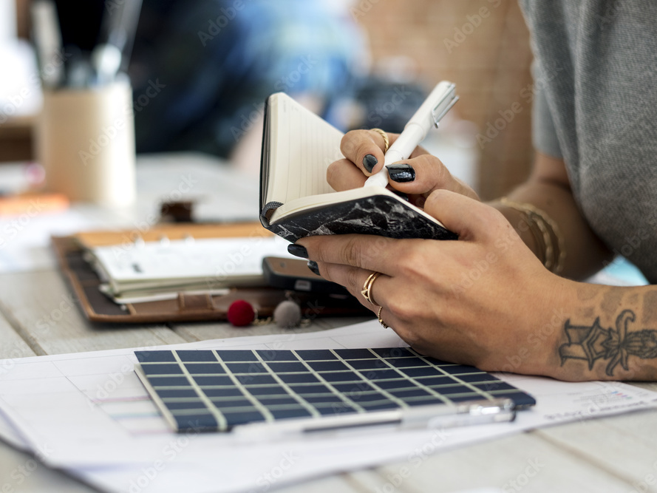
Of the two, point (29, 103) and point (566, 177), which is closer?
point (566, 177)

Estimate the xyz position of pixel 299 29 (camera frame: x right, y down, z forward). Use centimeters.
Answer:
(-10, -78, 244)

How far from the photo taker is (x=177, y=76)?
8.29ft

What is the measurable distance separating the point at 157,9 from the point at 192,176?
1.38m

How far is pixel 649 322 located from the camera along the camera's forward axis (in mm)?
545

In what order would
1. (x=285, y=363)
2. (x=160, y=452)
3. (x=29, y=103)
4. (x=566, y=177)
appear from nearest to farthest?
1. (x=160, y=452)
2. (x=285, y=363)
3. (x=566, y=177)
4. (x=29, y=103)

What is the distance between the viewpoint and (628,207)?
77cm

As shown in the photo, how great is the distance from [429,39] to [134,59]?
1.66m

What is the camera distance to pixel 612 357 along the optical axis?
0.53 m

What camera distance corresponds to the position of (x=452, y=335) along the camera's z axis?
526 mm

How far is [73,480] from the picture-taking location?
37 cm

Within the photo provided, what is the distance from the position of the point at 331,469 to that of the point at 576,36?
0.60 metres

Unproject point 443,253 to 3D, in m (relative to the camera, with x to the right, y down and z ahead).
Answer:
(0.09, 0.01, 0.53)

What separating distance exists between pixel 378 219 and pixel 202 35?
84.8 inches

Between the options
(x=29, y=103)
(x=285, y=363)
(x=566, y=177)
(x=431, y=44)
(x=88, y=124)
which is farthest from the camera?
(x=431, y=44)

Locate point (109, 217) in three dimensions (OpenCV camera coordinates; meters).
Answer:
(-0.38, -0.05, 1.19)

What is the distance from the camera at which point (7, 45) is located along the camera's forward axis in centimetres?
298

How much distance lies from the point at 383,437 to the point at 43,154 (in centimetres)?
109

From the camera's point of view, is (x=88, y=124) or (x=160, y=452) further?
(x=88, y=124)

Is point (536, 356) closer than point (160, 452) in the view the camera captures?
No

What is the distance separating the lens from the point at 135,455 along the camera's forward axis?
376mm

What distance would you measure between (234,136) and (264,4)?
48 centimetres

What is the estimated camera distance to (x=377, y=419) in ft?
1.38
